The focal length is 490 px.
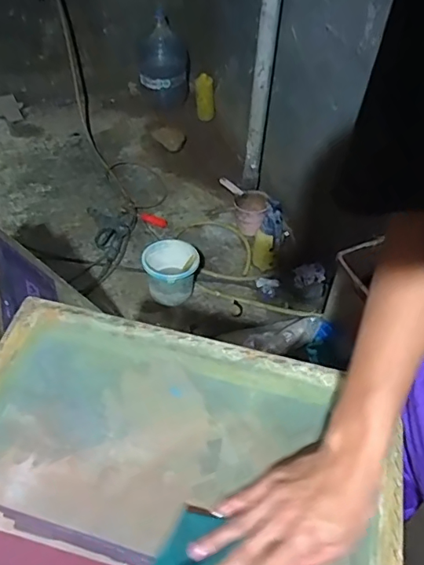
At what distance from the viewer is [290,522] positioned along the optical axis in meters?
0.410

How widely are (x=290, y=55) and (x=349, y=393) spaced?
4.476 ft

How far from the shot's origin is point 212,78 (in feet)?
7.552

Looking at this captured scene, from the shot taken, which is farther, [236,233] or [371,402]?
[236,233]

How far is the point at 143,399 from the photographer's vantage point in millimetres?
528

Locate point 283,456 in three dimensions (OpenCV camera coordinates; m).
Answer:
(0.073, 0.178, 0.500)

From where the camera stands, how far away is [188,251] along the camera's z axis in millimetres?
1758

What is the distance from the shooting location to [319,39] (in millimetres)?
1474

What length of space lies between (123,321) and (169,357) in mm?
76

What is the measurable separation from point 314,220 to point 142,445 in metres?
1.431

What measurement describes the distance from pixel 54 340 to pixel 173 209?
5.157 feet

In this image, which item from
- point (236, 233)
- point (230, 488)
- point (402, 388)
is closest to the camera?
point (402, 388)

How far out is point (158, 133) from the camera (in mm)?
2365

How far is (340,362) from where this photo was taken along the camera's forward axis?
1.339 m

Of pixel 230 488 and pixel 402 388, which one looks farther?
pixel 230 488

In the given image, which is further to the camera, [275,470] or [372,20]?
[372,20]

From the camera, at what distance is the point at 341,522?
1.333 ft

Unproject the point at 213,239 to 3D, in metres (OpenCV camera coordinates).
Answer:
(0.005, -0.169, 2.000)

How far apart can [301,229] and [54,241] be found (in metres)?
0.947

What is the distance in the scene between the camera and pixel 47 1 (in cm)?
218.9

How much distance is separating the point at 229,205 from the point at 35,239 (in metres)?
0.808

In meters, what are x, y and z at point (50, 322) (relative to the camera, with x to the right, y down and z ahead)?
(-0.195, 0.049, 0.586)

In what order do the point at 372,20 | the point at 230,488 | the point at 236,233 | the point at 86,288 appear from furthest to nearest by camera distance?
the point at 236,233 > the point at 86,288 > the point at 372,20 > the point at 230,488
